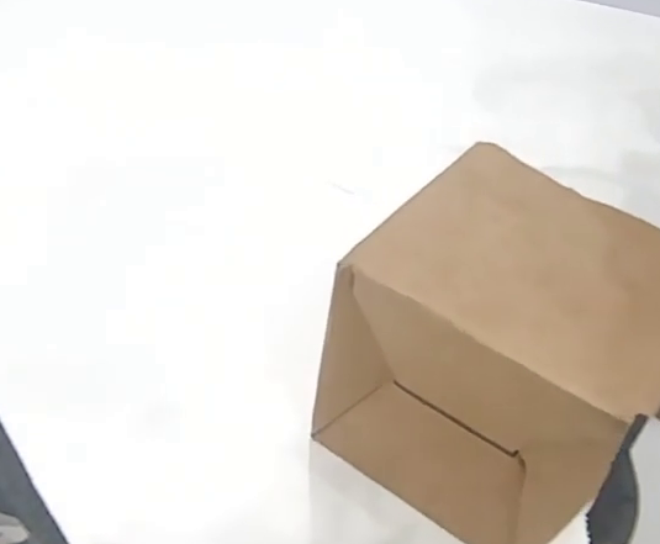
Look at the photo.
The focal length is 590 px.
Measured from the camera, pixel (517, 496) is 6.1 inches away.
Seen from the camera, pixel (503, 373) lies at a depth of 5.3 inches.
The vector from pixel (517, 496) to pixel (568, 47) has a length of 16.7 inches.
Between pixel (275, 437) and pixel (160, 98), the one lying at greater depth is pixel (160, 98).
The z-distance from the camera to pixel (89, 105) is 13.6 inches.
